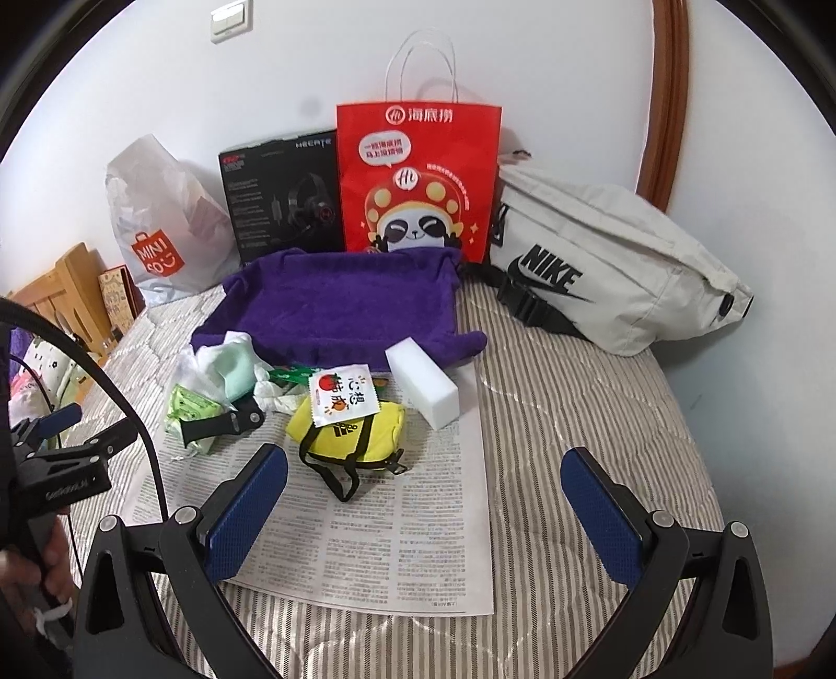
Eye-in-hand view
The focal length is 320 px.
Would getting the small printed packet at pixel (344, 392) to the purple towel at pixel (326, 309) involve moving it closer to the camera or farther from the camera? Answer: Farther
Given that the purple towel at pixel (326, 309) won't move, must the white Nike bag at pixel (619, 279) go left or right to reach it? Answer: Left
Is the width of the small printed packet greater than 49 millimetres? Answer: Yes
